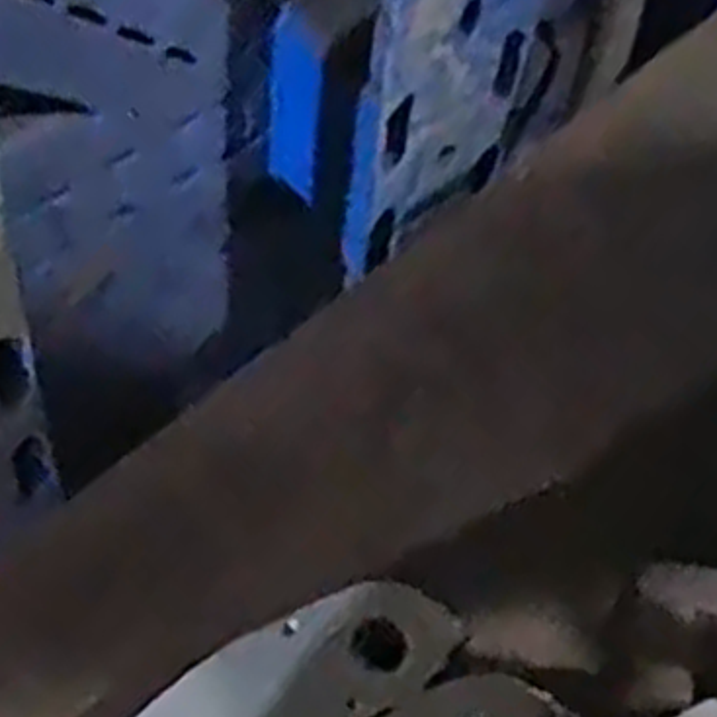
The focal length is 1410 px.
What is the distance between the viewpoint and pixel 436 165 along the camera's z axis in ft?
3.429

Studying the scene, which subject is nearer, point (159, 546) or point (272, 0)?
point (159, 546)

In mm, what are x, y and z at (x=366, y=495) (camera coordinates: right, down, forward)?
(4, 69, 708)

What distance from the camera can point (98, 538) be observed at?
26.53 inches

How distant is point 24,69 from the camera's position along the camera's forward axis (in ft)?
2.847

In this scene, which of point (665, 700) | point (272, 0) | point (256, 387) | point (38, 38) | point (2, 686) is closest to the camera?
point (665, 700)

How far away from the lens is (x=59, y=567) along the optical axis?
0.667 meters

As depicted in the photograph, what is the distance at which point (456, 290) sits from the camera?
79.9cm

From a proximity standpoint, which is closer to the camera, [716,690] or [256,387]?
[716,690]

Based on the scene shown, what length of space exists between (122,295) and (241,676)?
556 millimetres

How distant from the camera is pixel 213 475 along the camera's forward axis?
0.691 m

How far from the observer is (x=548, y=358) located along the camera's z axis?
0.791m

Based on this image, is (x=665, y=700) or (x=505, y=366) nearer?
(x=665, y=700)

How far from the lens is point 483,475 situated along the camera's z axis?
0.740 m

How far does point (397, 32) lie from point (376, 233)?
19.6 centimetres

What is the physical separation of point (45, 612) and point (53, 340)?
0.446m

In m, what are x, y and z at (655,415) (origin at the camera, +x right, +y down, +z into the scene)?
(0.161, 0.032, 0.792)

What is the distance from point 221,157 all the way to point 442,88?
0.180 m

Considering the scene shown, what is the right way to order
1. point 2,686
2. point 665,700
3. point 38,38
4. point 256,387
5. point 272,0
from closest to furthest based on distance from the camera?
point 665,700 → point 2,686 → point 256,387 → point 38,38 → point 272,0

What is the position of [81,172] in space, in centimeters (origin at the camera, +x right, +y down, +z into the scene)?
(-19.2, -12.9, 97.1)

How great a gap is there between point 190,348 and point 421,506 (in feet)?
1.622

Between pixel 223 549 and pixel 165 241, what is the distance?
17.78 inches

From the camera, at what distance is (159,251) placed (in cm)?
108.1
